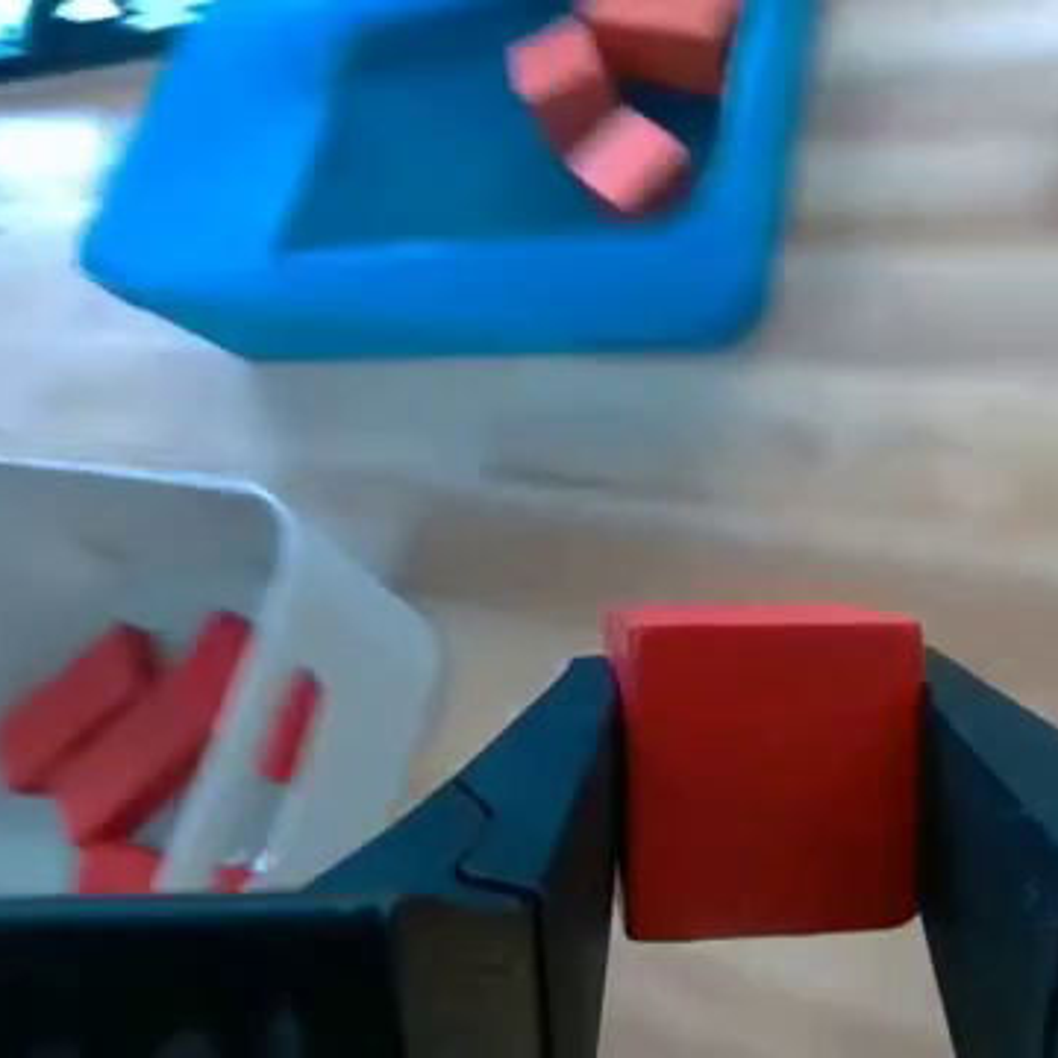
Query: Hey, how wide's the orange block located at (627,160), in centimeters? Reply in plain English.
Result: A grasp on the orange block located at (627,160) requires a jaw opening of about 3.6 centimetres.
